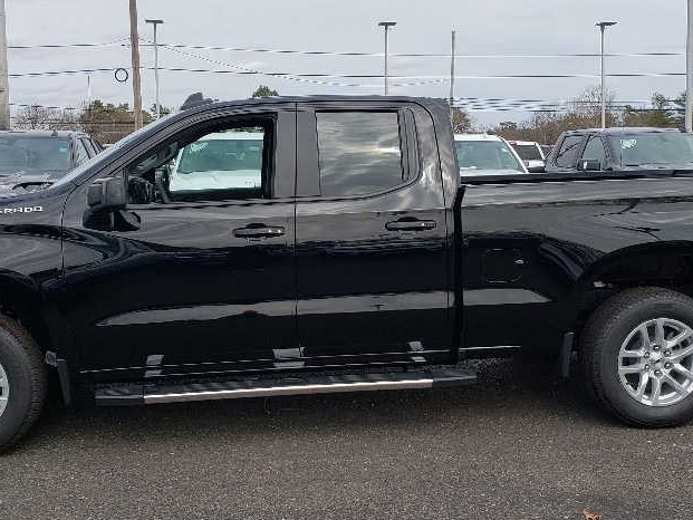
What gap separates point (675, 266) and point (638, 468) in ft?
4.35

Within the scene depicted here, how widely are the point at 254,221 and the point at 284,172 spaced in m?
0.35

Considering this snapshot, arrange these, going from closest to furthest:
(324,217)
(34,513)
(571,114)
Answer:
(34,513)
(324,217)
(571,114)

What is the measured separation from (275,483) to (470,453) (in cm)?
111

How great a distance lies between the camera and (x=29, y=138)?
37.2 ft

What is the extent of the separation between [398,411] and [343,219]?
1447 millimetres

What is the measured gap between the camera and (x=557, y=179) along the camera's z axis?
5.16 m

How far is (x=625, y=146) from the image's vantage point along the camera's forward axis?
13560 mm

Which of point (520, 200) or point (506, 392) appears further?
point (506, 392)

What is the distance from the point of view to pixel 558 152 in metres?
16.1

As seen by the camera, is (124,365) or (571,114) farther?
(571,114)

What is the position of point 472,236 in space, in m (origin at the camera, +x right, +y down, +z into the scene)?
(0.70, -0.13, 4.95)

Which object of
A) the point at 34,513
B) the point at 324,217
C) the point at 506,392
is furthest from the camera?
the point at 506,392

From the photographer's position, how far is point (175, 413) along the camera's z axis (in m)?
5.60

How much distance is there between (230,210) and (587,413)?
102 inches

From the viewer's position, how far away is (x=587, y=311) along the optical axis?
17.7 ft

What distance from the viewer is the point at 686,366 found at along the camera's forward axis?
5260 millimetres

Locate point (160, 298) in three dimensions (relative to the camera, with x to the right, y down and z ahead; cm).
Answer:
(-100, 21, 473)

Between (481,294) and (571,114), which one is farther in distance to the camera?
(571,114)

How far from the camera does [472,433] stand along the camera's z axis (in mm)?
5212

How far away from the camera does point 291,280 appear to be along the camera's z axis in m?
4.81

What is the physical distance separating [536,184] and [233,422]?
7.52 feet

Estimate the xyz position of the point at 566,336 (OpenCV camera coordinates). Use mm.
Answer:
(1265, 438, 5162)
